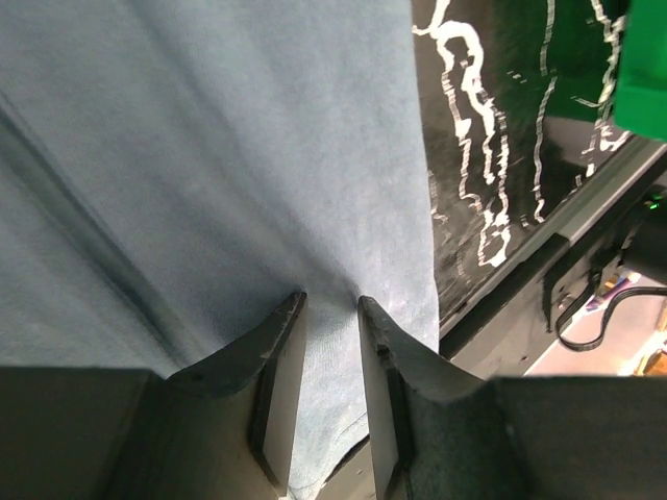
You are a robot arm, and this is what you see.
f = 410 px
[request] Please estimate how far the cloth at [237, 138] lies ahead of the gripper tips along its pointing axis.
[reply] About 1.3 cm.
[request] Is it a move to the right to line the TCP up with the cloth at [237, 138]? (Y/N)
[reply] N
